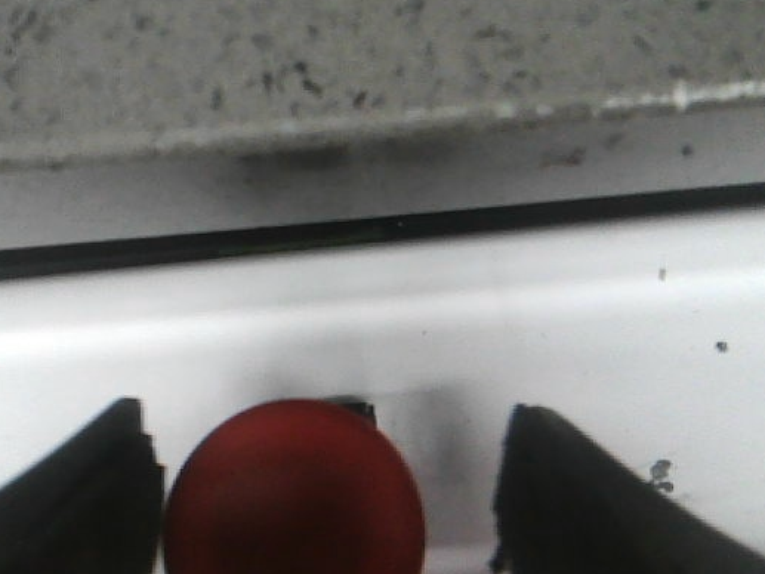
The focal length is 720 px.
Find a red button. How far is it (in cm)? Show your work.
Position in the image: (296, 534)
Edges: (167, 507), (423, 555)
Apparent size = sqrt((423 - 167)**2 + (555 - 507)**2) = 260 px
Real size ~ 3.8 cm
Depth = focal length * real size / apparent size = 720 * 3.8 / 260 = 10.5 cm
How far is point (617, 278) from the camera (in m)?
0.186
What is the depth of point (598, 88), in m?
0.095
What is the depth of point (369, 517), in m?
0.104
